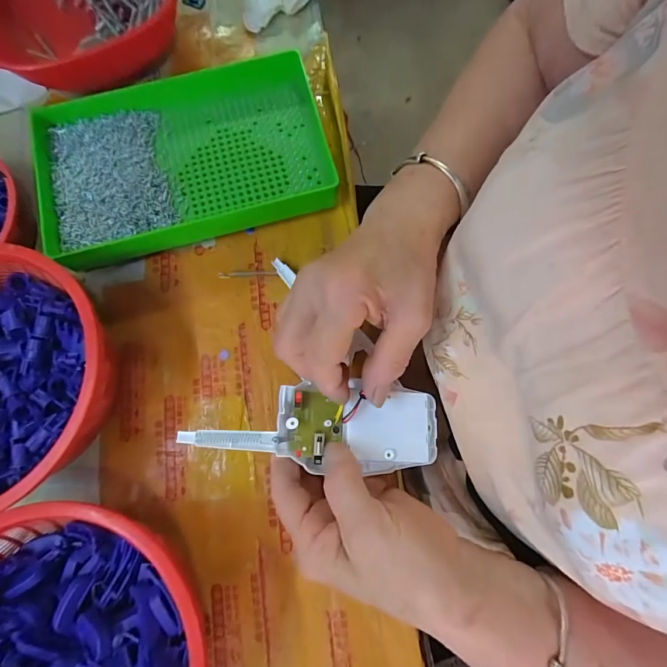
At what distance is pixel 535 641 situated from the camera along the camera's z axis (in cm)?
19.8

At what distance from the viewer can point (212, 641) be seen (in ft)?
0.895

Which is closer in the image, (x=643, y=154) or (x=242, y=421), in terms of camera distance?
(x=643, y=154)

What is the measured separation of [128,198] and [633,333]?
0.363 m

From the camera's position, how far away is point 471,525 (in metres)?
0.286

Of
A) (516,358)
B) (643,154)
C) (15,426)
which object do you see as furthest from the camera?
(15,426)

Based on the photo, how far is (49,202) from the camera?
325 millimetres

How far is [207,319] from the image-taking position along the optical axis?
0.327 meters

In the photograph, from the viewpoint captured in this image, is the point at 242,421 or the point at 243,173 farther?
the point at 243,173

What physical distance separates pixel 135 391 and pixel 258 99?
0.937 feet

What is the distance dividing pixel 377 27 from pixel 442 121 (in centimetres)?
136.9

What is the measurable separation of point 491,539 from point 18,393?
0.356 metres

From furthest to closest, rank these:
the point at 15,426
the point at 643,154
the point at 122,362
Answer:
the point at 122,362, the point at 15,426, the point at 643,154

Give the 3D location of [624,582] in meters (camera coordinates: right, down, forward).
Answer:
(0.124, 0.106, 0.164)

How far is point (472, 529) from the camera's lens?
0.935 feet

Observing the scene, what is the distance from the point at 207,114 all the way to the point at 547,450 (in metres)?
0.383

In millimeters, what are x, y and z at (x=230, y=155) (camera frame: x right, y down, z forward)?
(-94, -162, 350)

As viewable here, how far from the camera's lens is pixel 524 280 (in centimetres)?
18.8

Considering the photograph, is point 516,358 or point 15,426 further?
point 15,426

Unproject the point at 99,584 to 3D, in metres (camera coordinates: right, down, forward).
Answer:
(-0.153, 0.164, 0.250)

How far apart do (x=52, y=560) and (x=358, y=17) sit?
1.613 meters

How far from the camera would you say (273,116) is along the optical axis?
0.360 m

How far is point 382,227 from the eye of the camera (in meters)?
0.236
